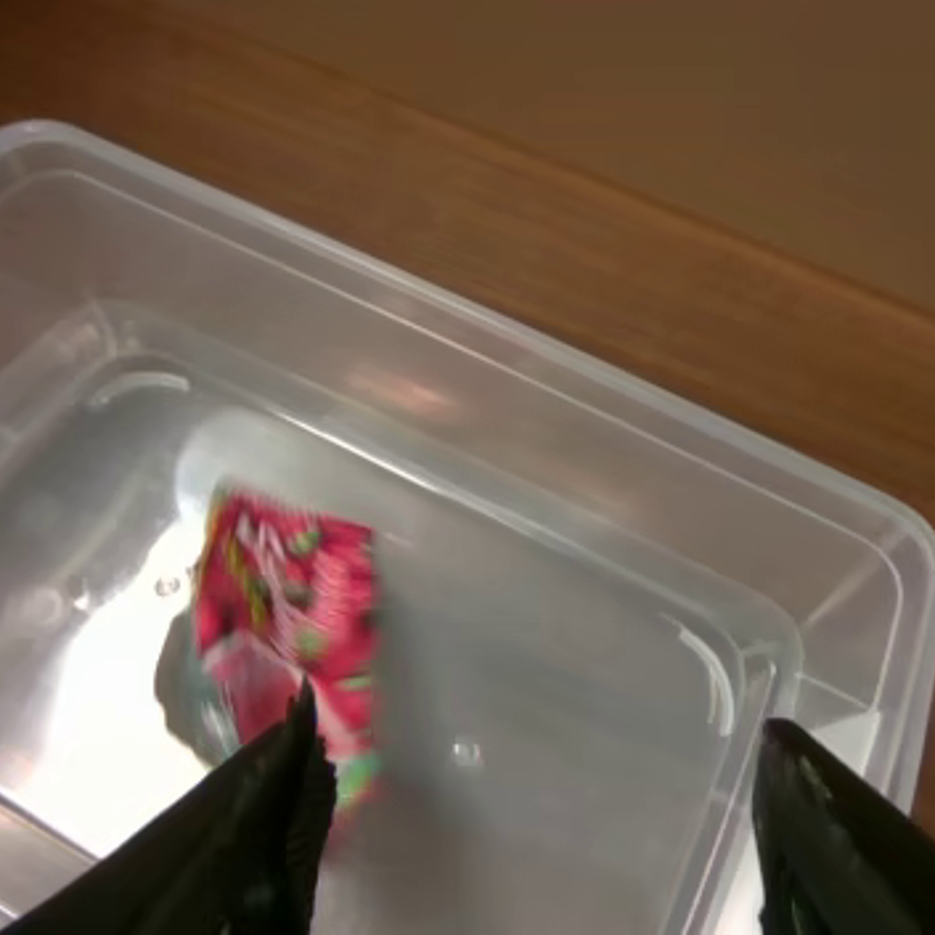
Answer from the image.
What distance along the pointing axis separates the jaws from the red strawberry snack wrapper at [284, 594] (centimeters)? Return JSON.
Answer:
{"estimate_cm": 17.2}
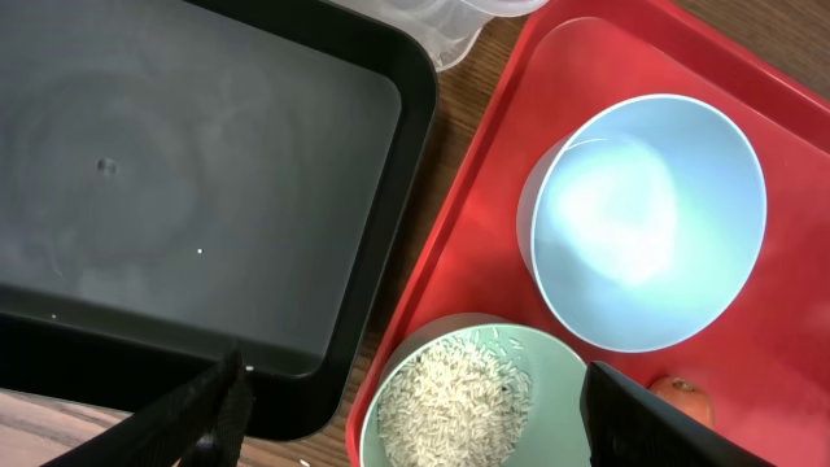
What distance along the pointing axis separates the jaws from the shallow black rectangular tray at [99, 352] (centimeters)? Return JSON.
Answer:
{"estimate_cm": 8.7}
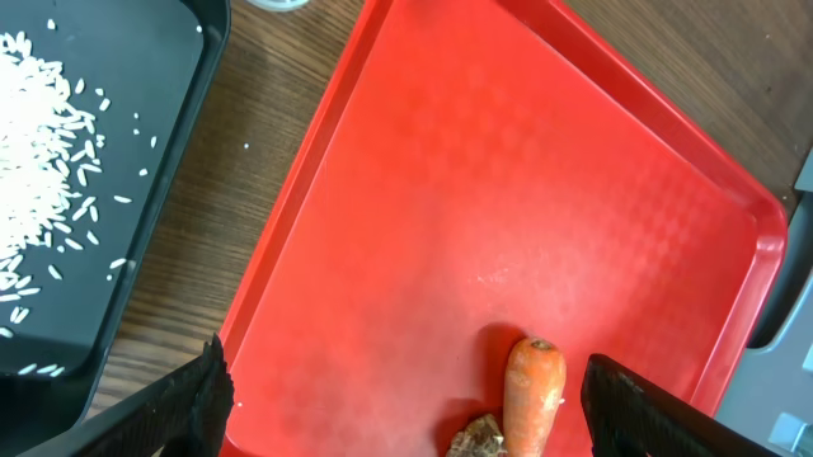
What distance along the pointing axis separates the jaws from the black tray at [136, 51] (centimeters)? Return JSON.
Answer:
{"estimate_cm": 10.5}
